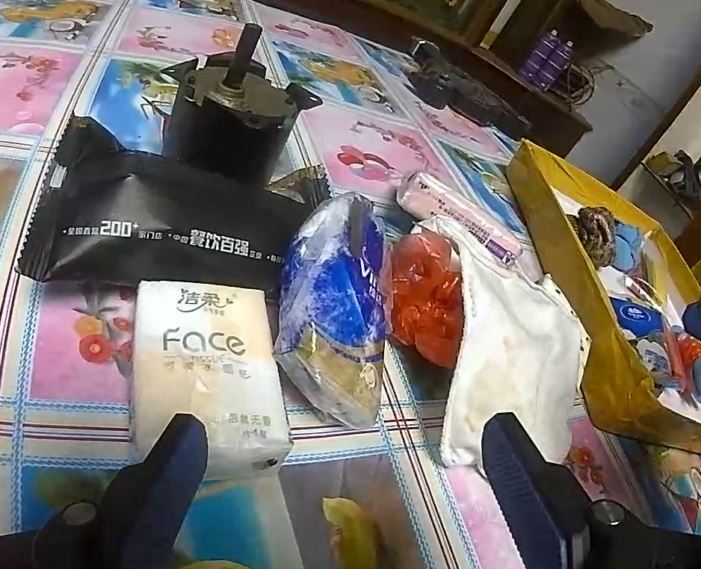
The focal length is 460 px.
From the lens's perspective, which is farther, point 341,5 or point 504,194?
point 341,5

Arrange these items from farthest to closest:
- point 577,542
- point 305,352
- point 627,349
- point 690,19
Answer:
point 690,19 > point 627,349 > point 305,352 > point 577,542

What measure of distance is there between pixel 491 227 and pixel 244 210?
0.141 meters

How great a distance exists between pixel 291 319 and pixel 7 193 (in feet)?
0.449

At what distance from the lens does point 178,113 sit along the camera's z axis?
0.578ft

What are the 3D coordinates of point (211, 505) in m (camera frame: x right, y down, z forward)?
(-0.040, 0.064, 0.118)

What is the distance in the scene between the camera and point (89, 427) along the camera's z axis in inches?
4.56

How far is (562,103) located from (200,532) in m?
1.707

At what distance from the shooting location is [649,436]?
0.756 feet

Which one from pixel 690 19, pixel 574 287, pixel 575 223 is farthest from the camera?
pixel 690 19

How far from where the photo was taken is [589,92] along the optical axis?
1.479 m

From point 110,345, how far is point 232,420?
0.053 metres

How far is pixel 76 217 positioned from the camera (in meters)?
0.124

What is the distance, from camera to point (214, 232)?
149 millimetres

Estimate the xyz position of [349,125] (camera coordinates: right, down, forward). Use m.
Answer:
(-0.001, -0.123, 0.340)

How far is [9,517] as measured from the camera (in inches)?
3.37

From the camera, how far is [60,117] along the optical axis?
19.9 centimetres

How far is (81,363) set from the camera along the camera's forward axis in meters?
0.128

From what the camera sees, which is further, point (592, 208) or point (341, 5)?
point (341, 5)

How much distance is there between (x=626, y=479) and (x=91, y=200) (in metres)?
0.288

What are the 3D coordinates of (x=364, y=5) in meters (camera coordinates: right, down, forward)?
(0.041, -0.781, 1.121)

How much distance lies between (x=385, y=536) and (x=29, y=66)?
32.4 centimetres

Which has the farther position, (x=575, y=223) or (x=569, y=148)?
(x=569, y=148)
